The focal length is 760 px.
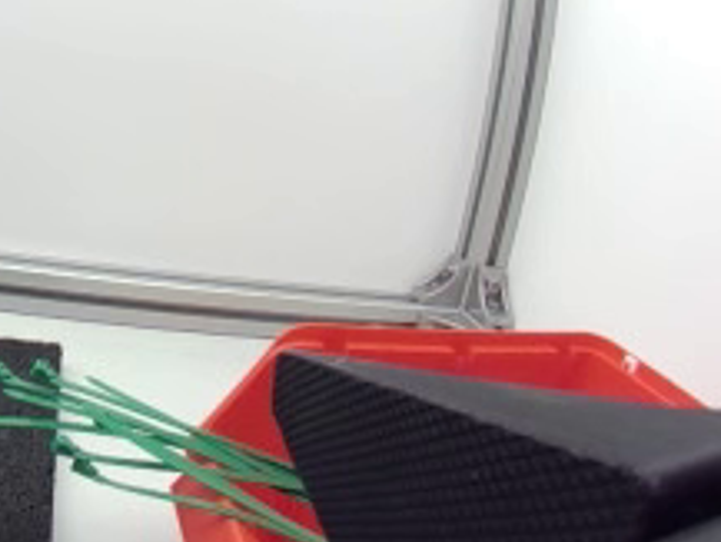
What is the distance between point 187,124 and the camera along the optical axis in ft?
1.983

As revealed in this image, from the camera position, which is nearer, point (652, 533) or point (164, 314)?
point (652, 533)

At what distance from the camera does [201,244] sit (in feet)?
2.105

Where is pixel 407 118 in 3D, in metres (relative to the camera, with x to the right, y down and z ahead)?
(0.045, -0.133, 0.672)

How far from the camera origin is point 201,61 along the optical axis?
1.939 ft

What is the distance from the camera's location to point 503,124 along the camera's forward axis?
0.669 meters

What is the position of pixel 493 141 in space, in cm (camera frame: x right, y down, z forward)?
(12.5, -11.1, 68.0)

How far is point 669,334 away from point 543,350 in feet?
0.550

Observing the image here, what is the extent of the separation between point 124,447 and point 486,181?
40.8 centimetres

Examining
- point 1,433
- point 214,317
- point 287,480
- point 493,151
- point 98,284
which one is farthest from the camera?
point 493,151

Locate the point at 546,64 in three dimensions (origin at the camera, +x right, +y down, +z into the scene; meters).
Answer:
(0.177, -0.172, 0.654)

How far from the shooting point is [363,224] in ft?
2.264

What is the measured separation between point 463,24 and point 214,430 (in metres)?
0.470

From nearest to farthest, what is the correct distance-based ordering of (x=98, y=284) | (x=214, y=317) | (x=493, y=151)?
(x=98, y=284) → (x=214, y=317) → (x=493, y=151)

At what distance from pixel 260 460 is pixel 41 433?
0.473 feet

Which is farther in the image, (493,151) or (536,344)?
(493,151)

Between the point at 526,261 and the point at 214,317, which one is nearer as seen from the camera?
the point at 214,317

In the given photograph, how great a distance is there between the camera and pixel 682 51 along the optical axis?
502 mm

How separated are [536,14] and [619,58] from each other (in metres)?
0.109

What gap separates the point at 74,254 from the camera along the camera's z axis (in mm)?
605

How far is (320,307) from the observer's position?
2.161 feet

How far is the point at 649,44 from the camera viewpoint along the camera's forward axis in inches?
21.00

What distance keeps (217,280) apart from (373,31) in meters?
0.253
